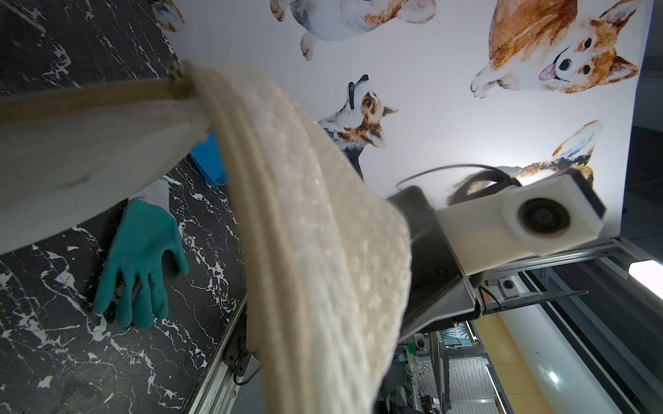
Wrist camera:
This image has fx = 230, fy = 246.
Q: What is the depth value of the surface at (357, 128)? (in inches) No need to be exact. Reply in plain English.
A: The range from the camera to the surface at (357, 128) is 25 inches.
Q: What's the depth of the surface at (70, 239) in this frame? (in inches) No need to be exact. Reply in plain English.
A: The distance between the lens and the surface at (70, 239) is 12 inches.
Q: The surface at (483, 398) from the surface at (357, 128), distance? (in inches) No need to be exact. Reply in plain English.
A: The surface at (357, 128) lies at a distance from the surface at (483, 398) of about 24 inches.
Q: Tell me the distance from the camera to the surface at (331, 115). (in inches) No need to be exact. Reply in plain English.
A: Seen from the camera, the surface at (331, 115) lies at a depth of 25 inches.
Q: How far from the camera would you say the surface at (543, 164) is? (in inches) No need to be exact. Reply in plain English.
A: In this image, the depth of the surface at (543, 164) is roughly 23 inches.
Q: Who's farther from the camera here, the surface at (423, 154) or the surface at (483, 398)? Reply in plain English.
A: Measured from the camera, the farther of the surface at (423, 154) and the surface at (483, 398) is the surface at (423, 154).
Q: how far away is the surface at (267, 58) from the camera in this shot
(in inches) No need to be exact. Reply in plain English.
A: The surface at (267, 58) appears at a camera distance of 23 inches.
